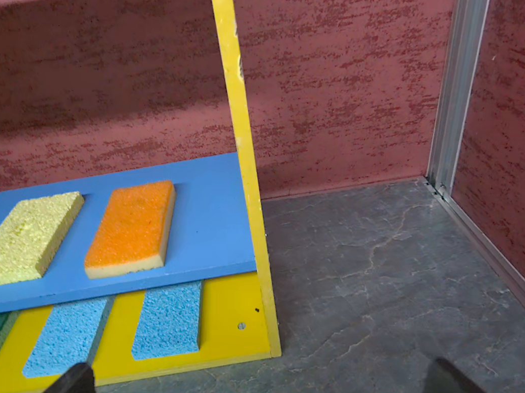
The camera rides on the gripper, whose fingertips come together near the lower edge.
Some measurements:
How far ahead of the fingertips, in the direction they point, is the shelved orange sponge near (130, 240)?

201 millimetres

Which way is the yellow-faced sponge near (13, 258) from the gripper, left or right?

left

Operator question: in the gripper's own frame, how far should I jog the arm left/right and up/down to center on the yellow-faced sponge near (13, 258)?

left: 227 millimetres / down: 115 millimetres

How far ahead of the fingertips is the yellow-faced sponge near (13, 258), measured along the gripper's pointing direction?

203 millimetres

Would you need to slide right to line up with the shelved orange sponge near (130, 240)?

no

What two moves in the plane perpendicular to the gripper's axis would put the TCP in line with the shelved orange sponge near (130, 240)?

left: 110 millimetres / down: 94 millimetres

